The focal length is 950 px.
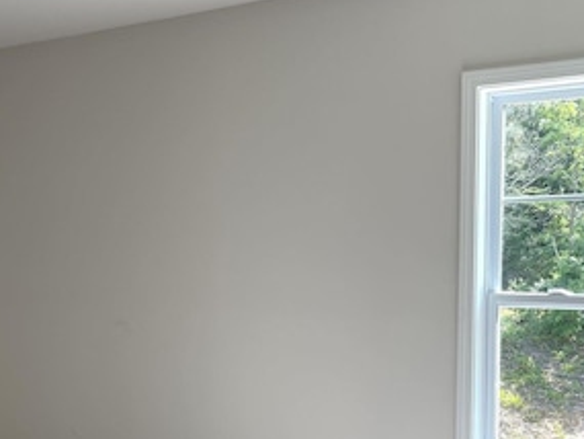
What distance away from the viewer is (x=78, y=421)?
4410mm

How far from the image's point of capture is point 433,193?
364cm

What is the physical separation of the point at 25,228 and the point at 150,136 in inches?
34.2

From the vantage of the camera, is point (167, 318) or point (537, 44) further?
point (167, 318)

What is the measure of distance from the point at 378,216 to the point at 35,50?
199 centimetres

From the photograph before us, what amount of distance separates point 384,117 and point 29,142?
1.85m

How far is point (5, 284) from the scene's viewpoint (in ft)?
15.3

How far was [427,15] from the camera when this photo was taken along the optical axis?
3694 mm

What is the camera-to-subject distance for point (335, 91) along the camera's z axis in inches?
152

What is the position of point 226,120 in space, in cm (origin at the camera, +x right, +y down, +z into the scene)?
(-28, -42, 408)

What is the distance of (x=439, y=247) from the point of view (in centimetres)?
362

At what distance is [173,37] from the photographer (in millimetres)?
4227

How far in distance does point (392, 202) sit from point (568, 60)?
0.77 meters

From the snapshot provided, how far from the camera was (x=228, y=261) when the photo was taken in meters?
4.06

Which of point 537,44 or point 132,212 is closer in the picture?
point 537,44

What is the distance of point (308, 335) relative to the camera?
12.6ft

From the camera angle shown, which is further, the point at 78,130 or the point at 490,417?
the point at 78,130

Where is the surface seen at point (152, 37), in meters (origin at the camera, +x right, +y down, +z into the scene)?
(-0.63, -0.81, 4.28)

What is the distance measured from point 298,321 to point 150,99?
4.03 ft

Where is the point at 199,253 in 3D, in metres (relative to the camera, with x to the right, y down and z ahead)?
(-0.40, 0.15, 4.14)

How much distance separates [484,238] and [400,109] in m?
0.58
